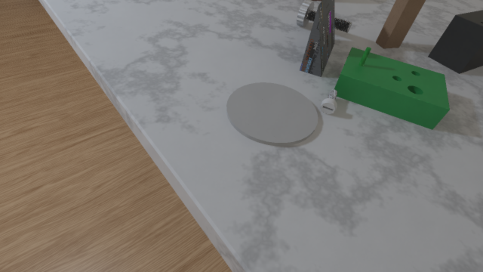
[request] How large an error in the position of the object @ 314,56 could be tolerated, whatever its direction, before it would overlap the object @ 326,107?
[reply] 3.9 cm
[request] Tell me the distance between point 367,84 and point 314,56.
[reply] 7.0 cm
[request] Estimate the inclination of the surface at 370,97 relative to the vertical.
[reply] 0°
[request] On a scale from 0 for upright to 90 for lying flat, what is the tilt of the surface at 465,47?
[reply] 0°
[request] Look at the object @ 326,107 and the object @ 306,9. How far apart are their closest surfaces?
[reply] 15.3 cm
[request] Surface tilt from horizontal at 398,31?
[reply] 90°
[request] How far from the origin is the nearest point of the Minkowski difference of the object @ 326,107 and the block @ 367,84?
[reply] 0.6 cm
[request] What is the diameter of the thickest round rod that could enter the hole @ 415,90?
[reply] 1.5 cm
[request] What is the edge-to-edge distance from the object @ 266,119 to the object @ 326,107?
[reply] 0.5 cm
